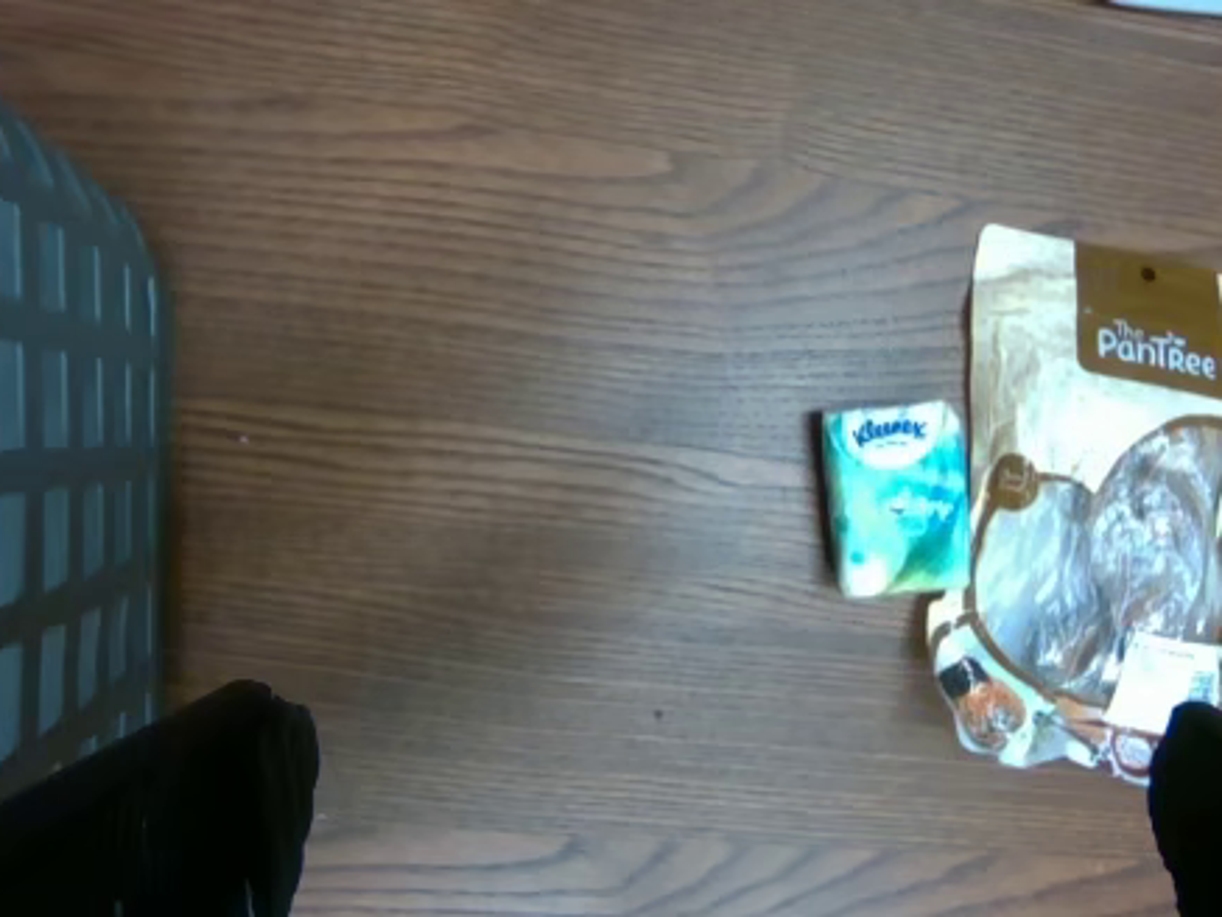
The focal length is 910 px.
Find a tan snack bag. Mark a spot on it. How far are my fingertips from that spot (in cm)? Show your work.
Where the fingertips would meet: pixel (716, 737), depth ≈ 9.5 cm
Tan snack bag: pixel (1131, 345), depth ≈ 38.2 cm
Forward = object depth - fingertip depth = 38.2 - 9.5 = 28.7 cm
Right of the fingertips ≈ 17.2 cm
Down from the fingertips ≈ -6.4 cm
Total distance = √(forward² + right² + down²) = √(28.7² + 17.2² + (-6.4)²) = 34.1 cm
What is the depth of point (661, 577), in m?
0.38
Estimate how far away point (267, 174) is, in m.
0.36
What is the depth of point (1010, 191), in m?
0.41
